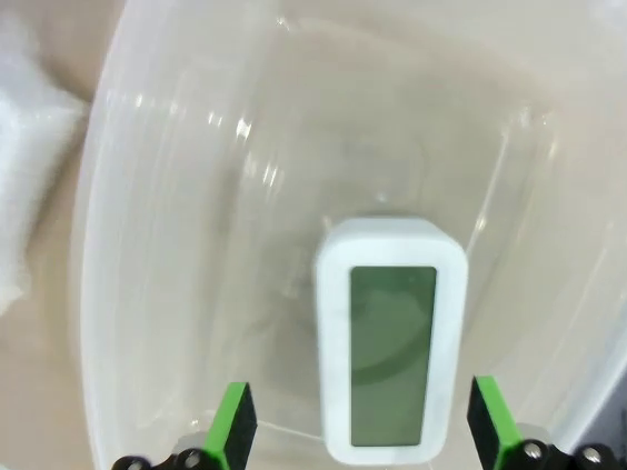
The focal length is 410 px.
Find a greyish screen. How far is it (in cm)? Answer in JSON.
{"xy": [391, 339], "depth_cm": 19.5}
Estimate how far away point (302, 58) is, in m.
0.190
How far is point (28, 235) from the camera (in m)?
0.208
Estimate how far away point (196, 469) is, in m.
0.092
